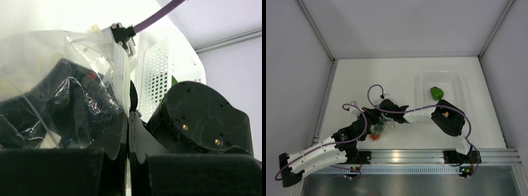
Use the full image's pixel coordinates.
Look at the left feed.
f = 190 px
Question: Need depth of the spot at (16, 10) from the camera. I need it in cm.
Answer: 26.8 cm

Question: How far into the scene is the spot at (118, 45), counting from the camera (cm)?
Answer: 18.0 cm

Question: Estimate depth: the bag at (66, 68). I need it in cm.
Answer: 14.9 cm

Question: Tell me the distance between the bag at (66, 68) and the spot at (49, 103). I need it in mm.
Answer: 32 mm

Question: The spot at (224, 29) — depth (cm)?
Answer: 82.9 cm

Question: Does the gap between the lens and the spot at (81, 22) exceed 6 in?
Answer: yes

